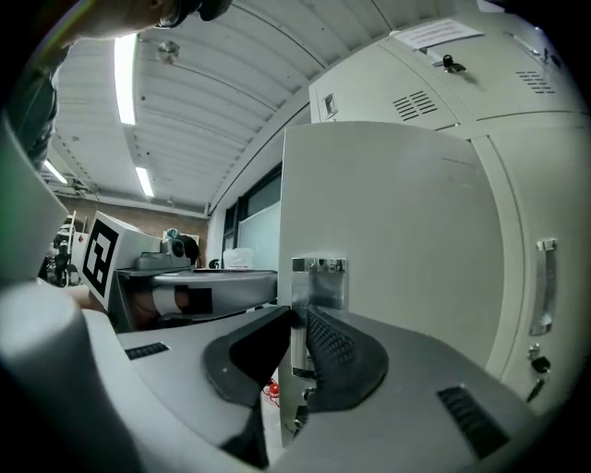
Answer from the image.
- What's the distance to the spot at (183, 222) from the camera position?
- 338.0 cm.
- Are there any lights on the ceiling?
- Yes, there are lit strip lights on the ceiling.
- Distance of the metal handle near (318, 283) from the lens?
- Roughly 10.8 cm from the viewpoint.
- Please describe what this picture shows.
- A wide-angle wrist-camera view shows a gripper with dark fingertips at the handle of an open, light-coloured cabinet door in an indoor room.
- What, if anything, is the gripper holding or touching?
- A metal handle on a cabinet door.
- Please determine how far apart the metal handle near (318, 283) and the spot at (218, 151) are.
- Approximately 252.9 cm.
